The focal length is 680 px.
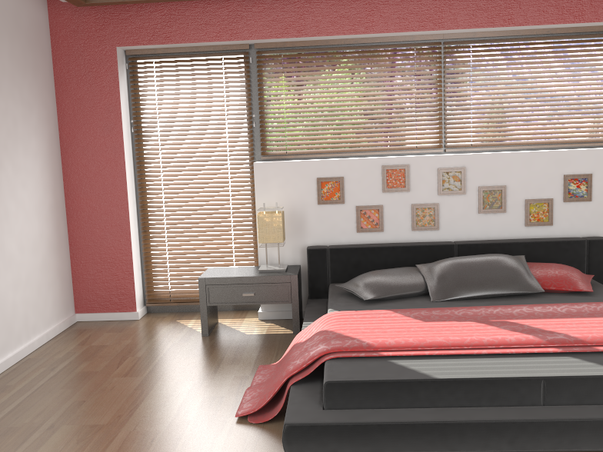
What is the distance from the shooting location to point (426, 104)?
5266mm

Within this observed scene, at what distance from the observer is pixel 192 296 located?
552cm

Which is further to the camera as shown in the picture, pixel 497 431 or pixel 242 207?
pixel 242 207

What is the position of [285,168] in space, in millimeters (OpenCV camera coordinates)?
(-117, -426, 5090)

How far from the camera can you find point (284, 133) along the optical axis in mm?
5348

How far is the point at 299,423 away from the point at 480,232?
2.77 meters

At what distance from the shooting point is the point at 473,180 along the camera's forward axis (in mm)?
5028

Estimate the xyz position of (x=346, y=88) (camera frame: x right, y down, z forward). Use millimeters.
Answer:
(349, -1071, 5327)

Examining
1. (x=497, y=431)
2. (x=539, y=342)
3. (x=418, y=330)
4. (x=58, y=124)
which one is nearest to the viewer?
(x=497, y=431)

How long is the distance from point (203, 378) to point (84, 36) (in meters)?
2.82

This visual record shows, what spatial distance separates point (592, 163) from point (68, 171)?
3928mm

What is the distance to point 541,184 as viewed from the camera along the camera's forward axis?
501 cm

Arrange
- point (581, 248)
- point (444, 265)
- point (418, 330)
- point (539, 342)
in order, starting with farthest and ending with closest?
1. point (581, 248)
2. point (444, 265)
3. point (418, 330)
4. point (539, 342)

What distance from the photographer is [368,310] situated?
162 inches

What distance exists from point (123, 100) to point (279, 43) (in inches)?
50.2

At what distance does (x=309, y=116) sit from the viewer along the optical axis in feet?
17.4

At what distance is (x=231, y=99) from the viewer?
5.34 m

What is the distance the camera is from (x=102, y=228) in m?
5.32

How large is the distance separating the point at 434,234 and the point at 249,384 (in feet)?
6.58

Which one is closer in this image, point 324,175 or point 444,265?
point 444,265

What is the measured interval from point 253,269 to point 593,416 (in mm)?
2792

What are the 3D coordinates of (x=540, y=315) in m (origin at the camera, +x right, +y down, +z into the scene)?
(1.31, 0.49, 3.72)

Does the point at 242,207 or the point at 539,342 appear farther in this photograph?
the point at 242,207
